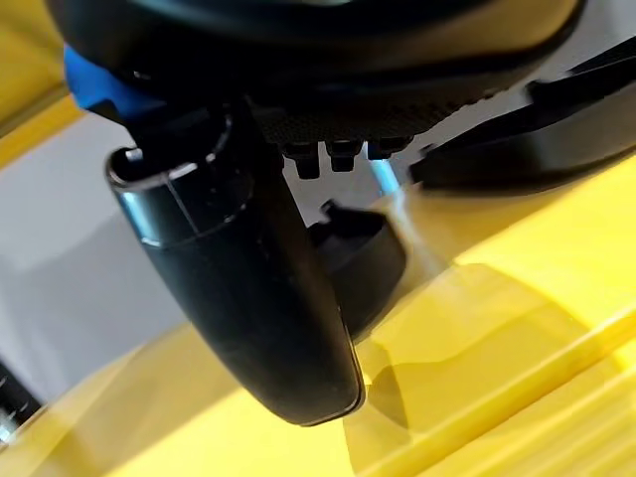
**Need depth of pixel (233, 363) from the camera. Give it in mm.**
75 mm

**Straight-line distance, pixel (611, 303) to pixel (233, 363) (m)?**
0.126 m

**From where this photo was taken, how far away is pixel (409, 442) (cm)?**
9.6 cm

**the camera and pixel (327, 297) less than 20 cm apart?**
yep

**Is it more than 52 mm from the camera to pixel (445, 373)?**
yep

